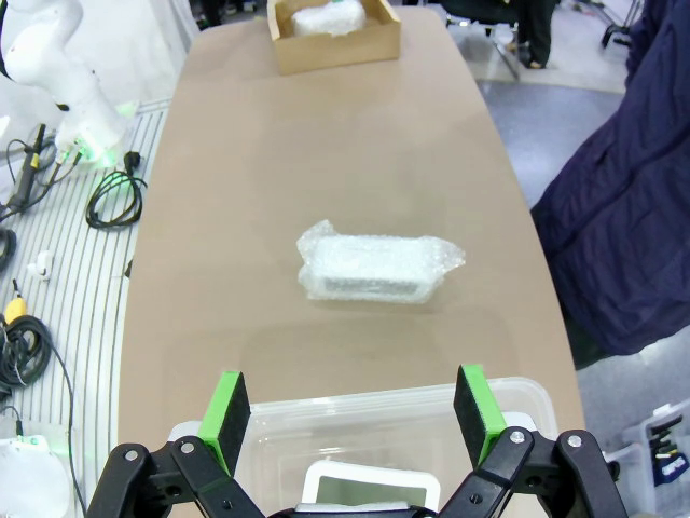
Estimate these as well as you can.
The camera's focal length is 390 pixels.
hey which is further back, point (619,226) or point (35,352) point (35,352)
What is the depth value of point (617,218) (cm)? 47 cm
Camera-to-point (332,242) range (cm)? 44 cm
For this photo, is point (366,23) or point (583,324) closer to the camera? point (583,324)
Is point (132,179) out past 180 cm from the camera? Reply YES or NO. NO
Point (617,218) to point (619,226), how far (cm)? 1 cm
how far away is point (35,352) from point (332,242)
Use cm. 64 cm
